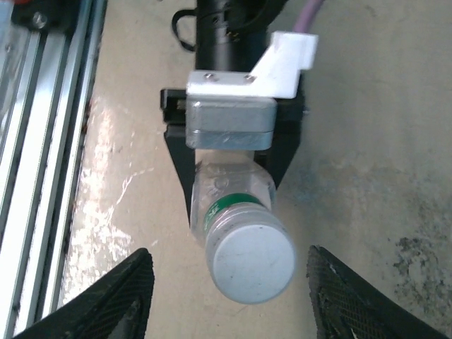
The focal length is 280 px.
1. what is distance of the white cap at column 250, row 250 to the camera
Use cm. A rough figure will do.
Measured from the camera, the white cap at column 250, row 250 is 12 centimetres away.
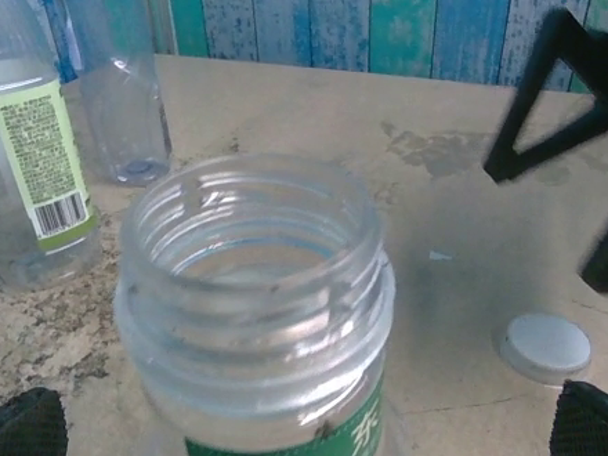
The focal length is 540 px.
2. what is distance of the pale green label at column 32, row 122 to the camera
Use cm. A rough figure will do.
Measured from the camera, the pale green label at column 32, row 122 is 26 centimetres away.
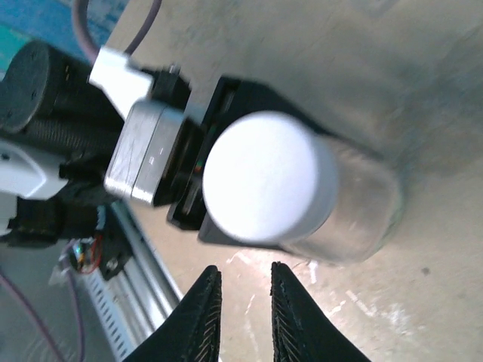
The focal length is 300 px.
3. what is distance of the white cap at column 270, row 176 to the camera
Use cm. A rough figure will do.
Measured from the camera, the white cap at column 270, row 176 is 9 centimetres away.
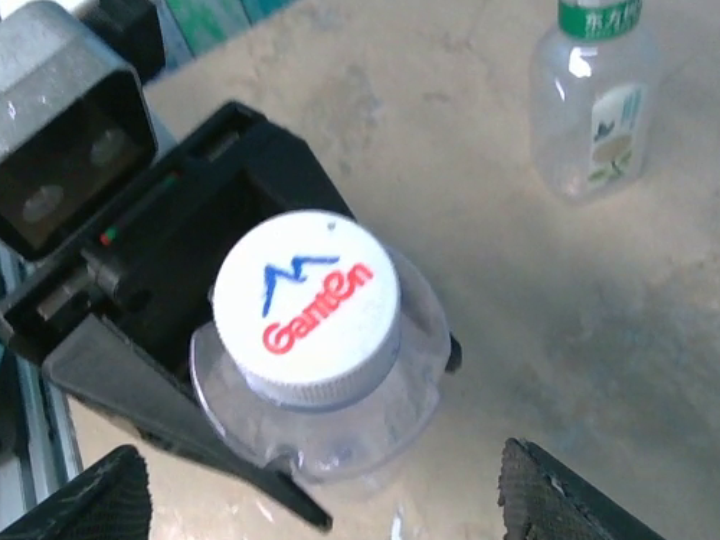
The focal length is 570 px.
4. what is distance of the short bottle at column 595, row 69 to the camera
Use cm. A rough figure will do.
Measured from the camera, the short bottle at column 595, row 69 is 30 centimetres away.
